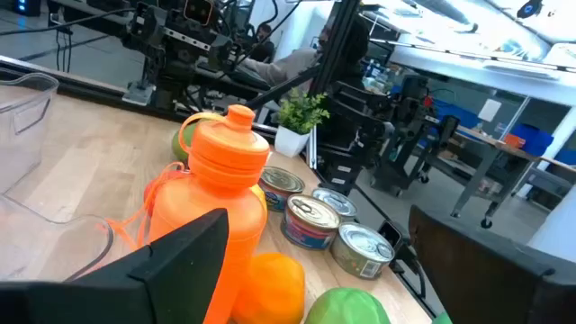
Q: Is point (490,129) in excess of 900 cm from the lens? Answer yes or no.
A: No.
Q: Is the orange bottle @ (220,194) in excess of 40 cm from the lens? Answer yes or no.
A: No.
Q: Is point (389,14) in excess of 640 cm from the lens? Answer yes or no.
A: No.
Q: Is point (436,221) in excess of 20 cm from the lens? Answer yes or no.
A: No.
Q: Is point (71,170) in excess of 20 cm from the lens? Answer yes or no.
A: Yes.
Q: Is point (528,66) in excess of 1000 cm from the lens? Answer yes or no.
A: No.
